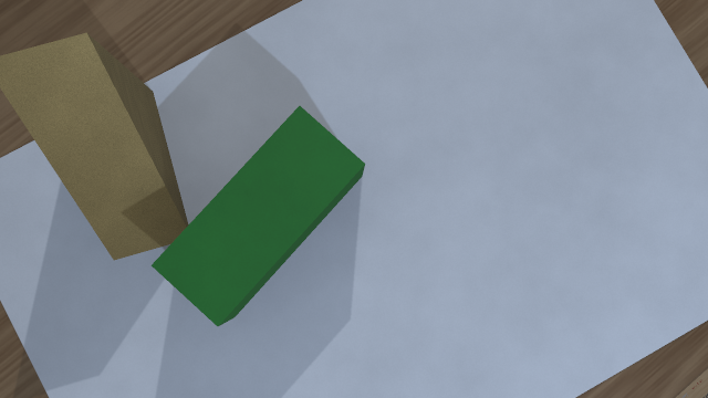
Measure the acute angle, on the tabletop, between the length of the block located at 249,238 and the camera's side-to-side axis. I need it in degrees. 48
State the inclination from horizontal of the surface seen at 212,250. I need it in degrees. 0
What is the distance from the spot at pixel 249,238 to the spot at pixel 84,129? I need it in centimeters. 9.5
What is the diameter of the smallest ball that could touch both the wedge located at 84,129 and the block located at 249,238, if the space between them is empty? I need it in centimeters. 0.4
